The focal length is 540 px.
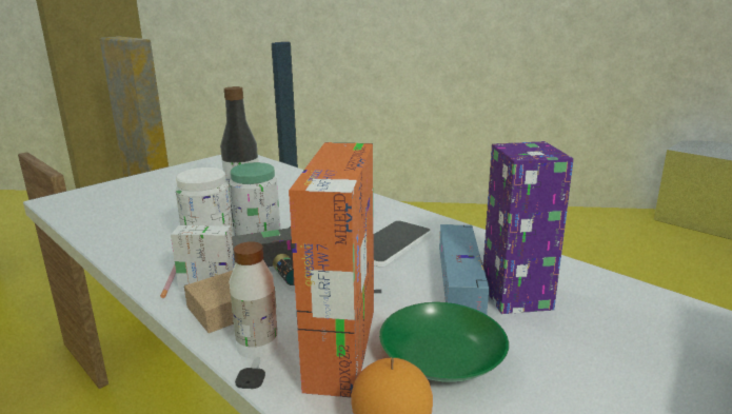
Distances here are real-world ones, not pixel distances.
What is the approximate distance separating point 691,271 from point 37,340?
2.809 m

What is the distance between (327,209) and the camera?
18.19 inches

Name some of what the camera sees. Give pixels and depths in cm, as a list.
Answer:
- jar (254, 198): 82.3 cm
- battery (284, 268): 73.4 cm
- phone (396, 240): 84.5 cm
- bottle (253, 302): 56.6 cm

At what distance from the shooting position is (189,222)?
0.797 m

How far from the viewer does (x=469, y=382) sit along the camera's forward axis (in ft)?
1.817

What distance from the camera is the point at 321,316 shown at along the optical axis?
50.3 cm

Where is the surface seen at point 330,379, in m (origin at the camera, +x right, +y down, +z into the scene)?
(-0.035, 0.167, 0.529)

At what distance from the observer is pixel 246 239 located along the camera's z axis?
783mm

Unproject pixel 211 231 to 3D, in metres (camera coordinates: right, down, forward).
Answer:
(-0.201, 0.031, 0.700)

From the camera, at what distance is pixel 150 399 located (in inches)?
69.68

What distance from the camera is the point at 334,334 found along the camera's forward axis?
509mm

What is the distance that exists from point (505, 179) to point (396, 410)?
297 millimetres

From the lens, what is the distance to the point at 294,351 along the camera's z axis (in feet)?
1.978

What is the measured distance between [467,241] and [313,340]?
1.064 feet

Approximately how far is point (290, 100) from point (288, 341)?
1744 mm

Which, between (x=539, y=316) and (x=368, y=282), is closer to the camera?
(x=368, y=282)

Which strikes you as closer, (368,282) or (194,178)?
(368,282)
